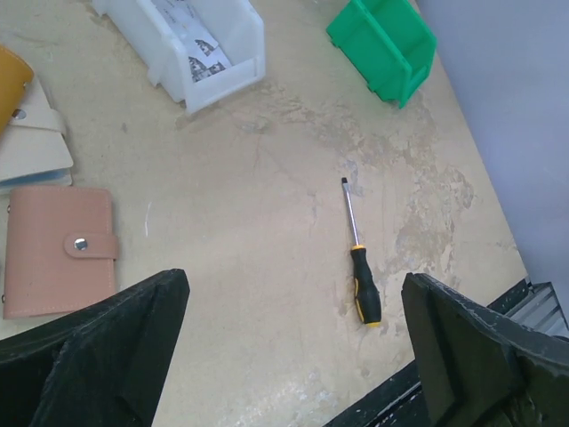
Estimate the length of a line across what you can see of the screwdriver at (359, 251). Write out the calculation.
Physical size ≈ 19.5 cm
Edge pixels: (348, 183), (372, 326)
Size in the image = sqrt((372 - 348)^2 + (326 - 183)^2) = 145 px
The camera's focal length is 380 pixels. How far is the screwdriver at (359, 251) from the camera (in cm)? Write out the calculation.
Depth = focal length * physical size / size in the image = 380 * 19.5 / 145 = 51.1 cm
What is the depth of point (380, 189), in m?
0.575
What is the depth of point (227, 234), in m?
0.423
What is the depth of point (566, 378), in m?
0.055
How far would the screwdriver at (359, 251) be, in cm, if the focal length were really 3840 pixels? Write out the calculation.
Depth = focal length * physical size / size in the image = 3840 * 19.5 / 145 = 516.4 cm
